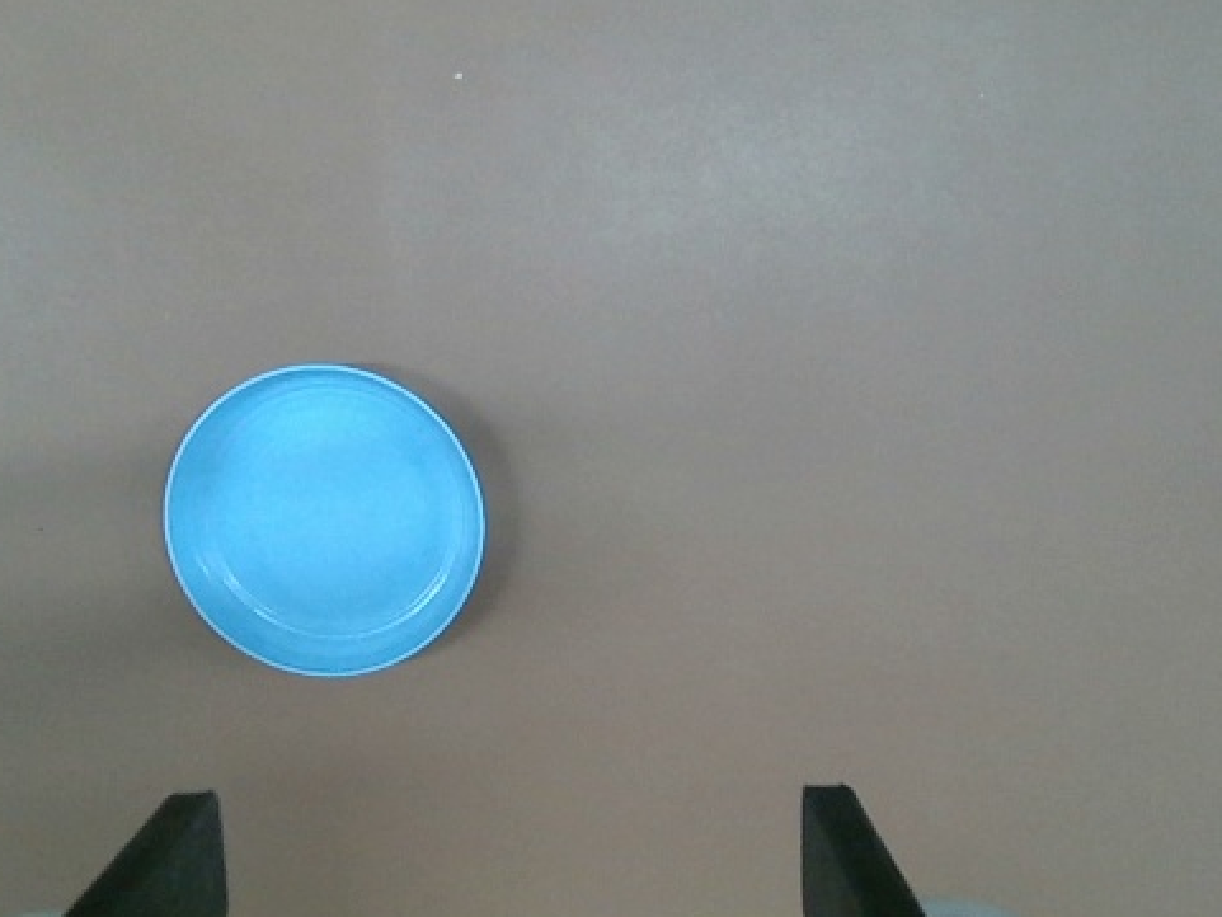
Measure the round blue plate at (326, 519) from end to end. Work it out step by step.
True span ≈ 19.5 cm
Opposite edges: (166, 520), (483, 520)
Span in the image = 483 - 166 = 317 px
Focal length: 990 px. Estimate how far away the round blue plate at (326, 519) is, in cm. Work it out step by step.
Depth = focal length × true span / span in the image = 990 × 19.5 / 317 = 60.9 cm
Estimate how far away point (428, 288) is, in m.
0.604
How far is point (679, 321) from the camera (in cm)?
60.9
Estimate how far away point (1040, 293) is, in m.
0.606
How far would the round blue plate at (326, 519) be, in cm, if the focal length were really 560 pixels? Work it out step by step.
Depth = focal length × true span / span in the image = 560 × 19.5 / 317 = 34.4 cm
